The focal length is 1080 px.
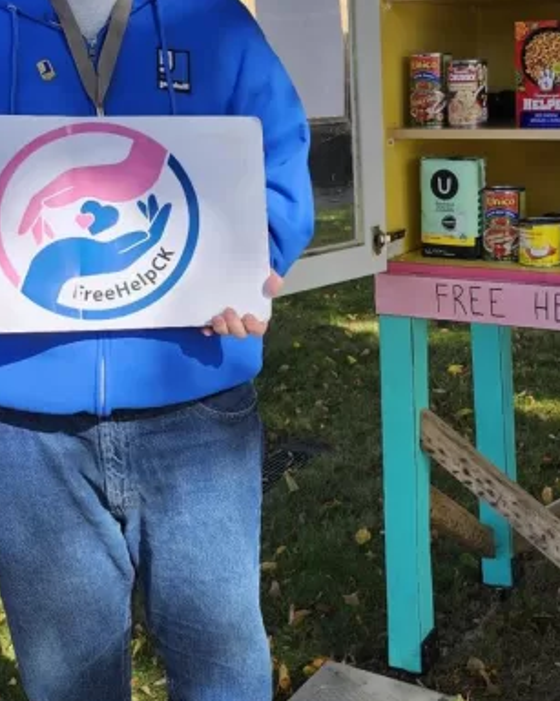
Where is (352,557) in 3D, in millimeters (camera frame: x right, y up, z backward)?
(262, -731, -3862)

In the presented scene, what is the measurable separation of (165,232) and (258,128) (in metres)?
0.24

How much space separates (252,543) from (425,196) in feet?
4.05

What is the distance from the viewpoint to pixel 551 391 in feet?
17.6

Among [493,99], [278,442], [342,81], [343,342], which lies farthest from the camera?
[343,342]

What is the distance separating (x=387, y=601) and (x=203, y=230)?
1743mm

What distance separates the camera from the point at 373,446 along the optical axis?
4.84m

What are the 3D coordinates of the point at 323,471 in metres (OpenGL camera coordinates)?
(0.19, -0.51, -4.58)

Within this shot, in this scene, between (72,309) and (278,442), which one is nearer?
(72,309)

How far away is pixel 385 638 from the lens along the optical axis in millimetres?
3387

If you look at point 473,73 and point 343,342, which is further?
point 343,342

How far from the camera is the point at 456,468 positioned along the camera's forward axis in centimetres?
293

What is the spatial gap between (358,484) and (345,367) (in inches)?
61.0

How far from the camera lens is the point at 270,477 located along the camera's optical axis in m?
4.63

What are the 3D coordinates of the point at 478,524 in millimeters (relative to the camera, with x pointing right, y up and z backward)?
(634, -553, -3426)

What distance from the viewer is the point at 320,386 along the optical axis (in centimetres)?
569

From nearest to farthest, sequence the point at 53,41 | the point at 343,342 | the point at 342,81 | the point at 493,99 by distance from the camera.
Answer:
the point at 53,41 < the point at 342,81 < the point at 493,99 < the point at 343,342

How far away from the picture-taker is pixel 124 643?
208 centimetres

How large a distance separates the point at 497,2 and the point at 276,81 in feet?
4.80

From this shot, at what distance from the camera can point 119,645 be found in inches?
81.1

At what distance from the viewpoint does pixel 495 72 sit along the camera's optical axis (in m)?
3.26

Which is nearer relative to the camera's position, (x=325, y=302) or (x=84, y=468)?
(x=84, y=468)

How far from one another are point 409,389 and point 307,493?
1.57m
